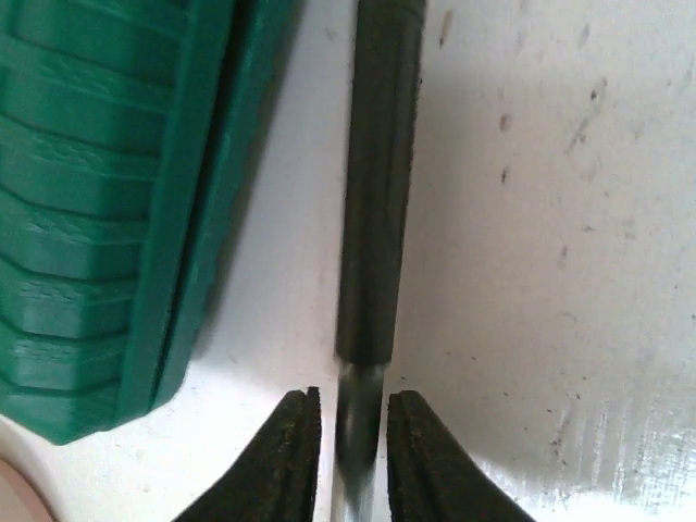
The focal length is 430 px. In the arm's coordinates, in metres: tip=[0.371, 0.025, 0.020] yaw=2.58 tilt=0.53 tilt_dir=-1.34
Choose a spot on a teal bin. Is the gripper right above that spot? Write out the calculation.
Teal bin: pixel (132, 98)
Where the gripper would land: (358, 415)
Gap right in the image ≈ -0.028 m
Gap up in the image ≈ 0.065 m
Image right, in the arm's axes = (cos(yaw), sin(yaw)) = (cos(2.58), sin(2.58)) = (-0.846, 0.533)
Image up, in the arm's axes = (-sin(yaw), cos(yaw)) = (-0.533, -0.846)
Move = gap right × image right + gap up × image up = -0.028 × (-0.846, 0.533) + 0.065 × (-0.533, -0.846) = (-0.011, -0.070) m
Goal = tip + move = (0.371, 0.025) + (-0.011, -0.070) = (0.360, -0.045) m
Length of the move = √((-0.011)² + (-0.070)²) = 0.071 m
Lined up (within 0.02 m)? 0.071 ≥ 0.02, so no
